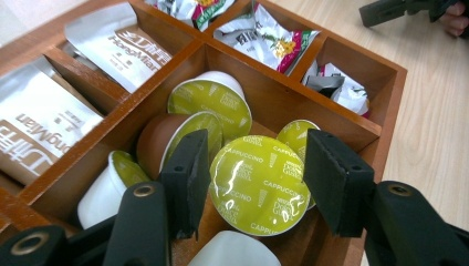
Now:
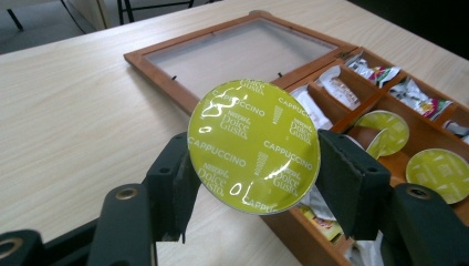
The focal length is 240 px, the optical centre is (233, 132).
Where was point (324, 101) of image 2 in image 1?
[84, 84]
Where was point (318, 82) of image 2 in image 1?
[68, 48]
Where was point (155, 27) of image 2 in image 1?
out of view
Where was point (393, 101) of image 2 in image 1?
[224, 52]
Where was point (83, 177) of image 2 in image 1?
out of view
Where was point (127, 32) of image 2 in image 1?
out of view
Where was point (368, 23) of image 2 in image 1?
out of view
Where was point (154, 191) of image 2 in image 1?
on the gripper
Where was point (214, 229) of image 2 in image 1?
out of view
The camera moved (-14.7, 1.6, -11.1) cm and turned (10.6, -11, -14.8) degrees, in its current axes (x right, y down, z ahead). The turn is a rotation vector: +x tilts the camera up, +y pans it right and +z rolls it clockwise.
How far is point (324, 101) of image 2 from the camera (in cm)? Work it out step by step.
In image 1: (84, 84)
Lens distortion: small
With the camera's turn undone = (84, 84) rotated by (-10.6, 11, 14.8) degrees = (154, 104)
Disparity in x = 154 - 324 = -170 px
Pixels from centre = 154 - 233 = -79 px
Depth = (focal length · move right - pixels from centre · move ahead) / disparity = (240 · (-14.7) - (-79) · (-11.1)) / (-170) = (-3528 - 876.9) / (-170) = -4404.9 / (-170) = 25.9 cm
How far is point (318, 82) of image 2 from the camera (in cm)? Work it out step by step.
In image 1: (68, 48)
Lens distortion: small
With the camera's turn undone = (68, 48) rotated by (-10.6, 11, 14.8) degrees = (152, 73)
Disparity in x = 152 - 318 = -166 px
Pixels from centre = 152 - 233 = -81 px
Depth = (focal length · move right - pixels from centre · move ahead) / disparity = (240 · (-14.7) - (-81) · (-11.1)) / (-166) = (-3528 - 899.1) / (-166) = -4427.1 / (-166) = 26.7 cm
